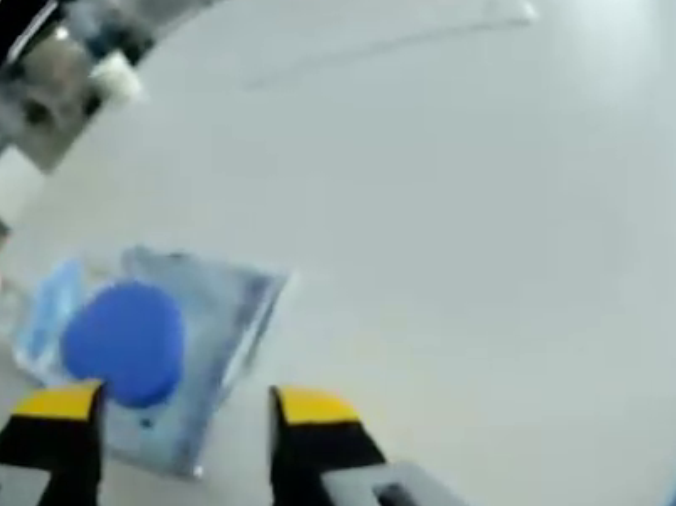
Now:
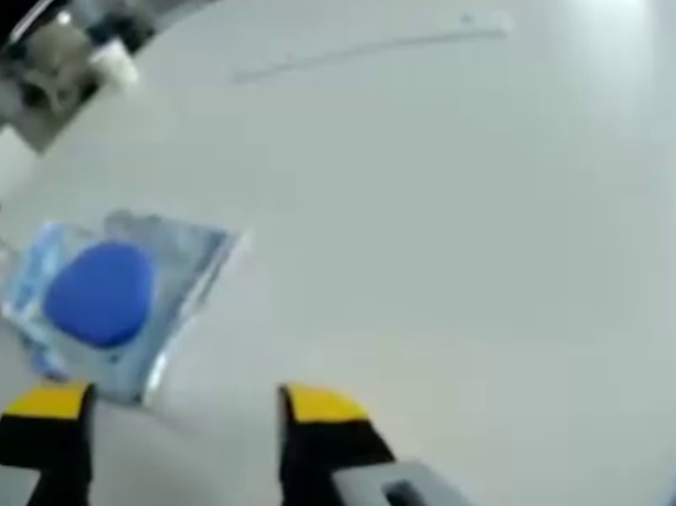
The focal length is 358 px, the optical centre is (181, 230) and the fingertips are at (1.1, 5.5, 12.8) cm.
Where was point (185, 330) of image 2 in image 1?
[229, 398]
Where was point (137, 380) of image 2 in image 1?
[177, 455]
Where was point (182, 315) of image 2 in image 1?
[226, 383]
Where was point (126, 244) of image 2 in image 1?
[149, 286]
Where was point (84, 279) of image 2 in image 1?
[104, 325]
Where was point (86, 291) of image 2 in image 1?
[107, 338]
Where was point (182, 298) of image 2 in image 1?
[225, 361]
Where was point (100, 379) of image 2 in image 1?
[131, 443]
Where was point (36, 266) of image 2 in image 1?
[49, 308]
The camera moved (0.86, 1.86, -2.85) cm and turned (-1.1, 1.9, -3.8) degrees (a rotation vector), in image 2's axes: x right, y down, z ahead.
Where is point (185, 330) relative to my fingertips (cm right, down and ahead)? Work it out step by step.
In image 1: (229, 398)
Lens distortion: too large to triangulate
Estimated depth ≈ 18.0 cm
Right of the camera ≈ 0.2 cm
Down from the camera ≈ 5.2 cm
Offset = (right, down, depth) - fingertips = (0.2, 5.2, 18.0) - (1.1, 5.5, 12.8) = (-0.9, -0.3, 5.2) cm
Would the fingertips close on that exact spot? no
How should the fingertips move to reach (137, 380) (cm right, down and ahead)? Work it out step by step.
In image 1: (177, 455)
Lens distortion: too large to triangulate
Estimated depth ≈ 17.1 cm
Right of the camera ≈ -2.3 cm
Down from the camera ≈ 7.7 cm
Offset = (right, down, depth) - fingertips = (-2.3, 7.7, 17.1) - (1.1, 5.5, 12.8) = (-3.4, 2.2, 4.3) cm
Would the fingertips close on that exact spot? no
